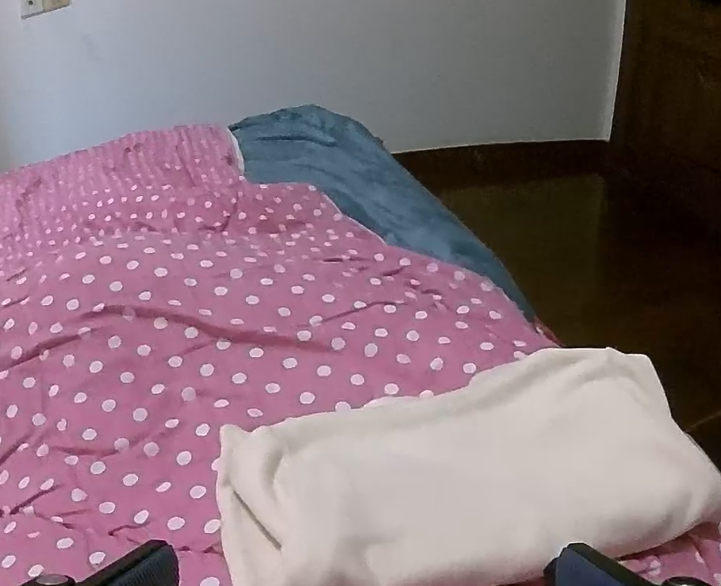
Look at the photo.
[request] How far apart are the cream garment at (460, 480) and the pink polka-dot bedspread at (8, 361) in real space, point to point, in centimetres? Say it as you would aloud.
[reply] Thirty-three centimetres.
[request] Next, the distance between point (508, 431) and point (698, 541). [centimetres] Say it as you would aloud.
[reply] Thirteen centimetres.
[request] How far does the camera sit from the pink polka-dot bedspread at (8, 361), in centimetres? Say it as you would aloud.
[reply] Thirty-eight centimetres.
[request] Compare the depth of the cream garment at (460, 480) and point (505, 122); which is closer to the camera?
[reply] The cream garment at (460, 480).
